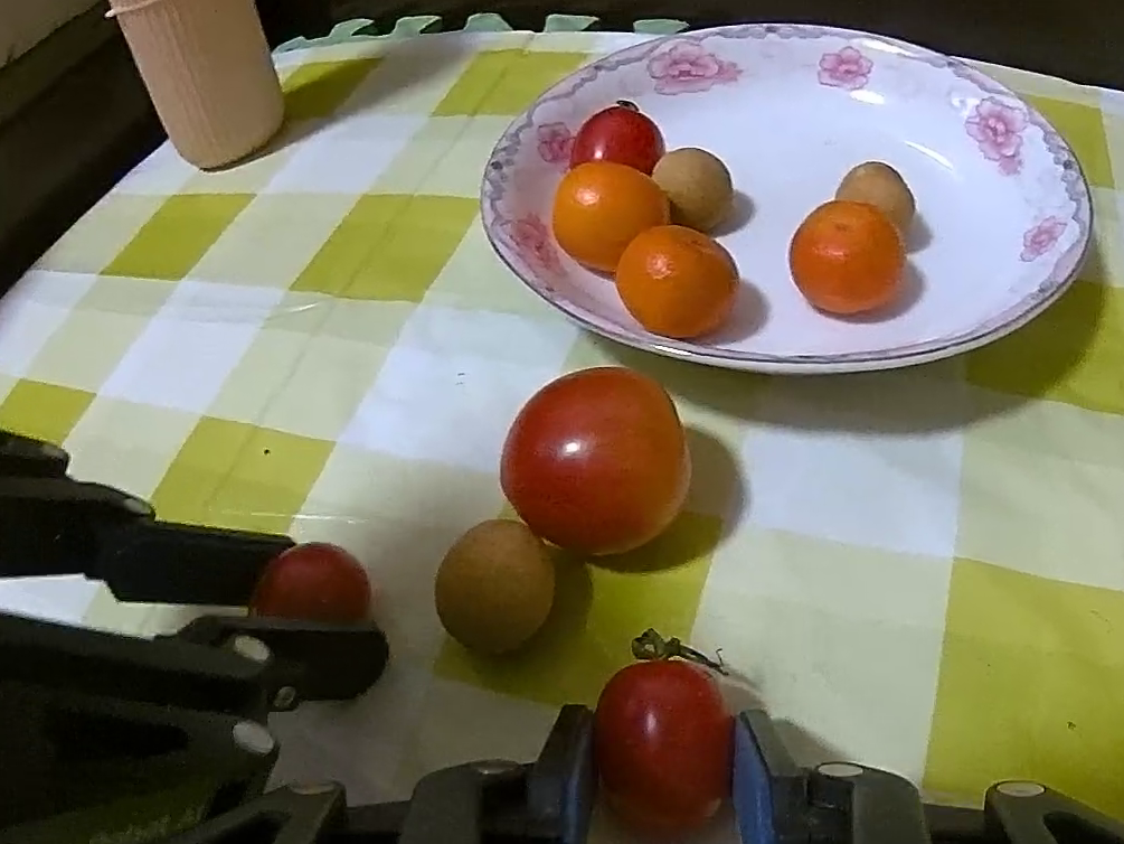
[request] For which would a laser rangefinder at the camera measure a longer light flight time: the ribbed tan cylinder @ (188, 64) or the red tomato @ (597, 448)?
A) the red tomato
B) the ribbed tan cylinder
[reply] B)
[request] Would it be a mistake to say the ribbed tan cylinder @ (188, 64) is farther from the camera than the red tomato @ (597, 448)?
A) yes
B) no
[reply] B)
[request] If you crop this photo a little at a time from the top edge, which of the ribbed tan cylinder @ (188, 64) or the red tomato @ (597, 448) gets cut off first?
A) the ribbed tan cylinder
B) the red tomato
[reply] A)
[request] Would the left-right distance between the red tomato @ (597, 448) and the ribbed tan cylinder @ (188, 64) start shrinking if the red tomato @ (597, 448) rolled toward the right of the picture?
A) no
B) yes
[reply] A)
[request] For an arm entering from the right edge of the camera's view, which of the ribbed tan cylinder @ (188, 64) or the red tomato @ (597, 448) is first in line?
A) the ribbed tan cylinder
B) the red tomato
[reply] B)
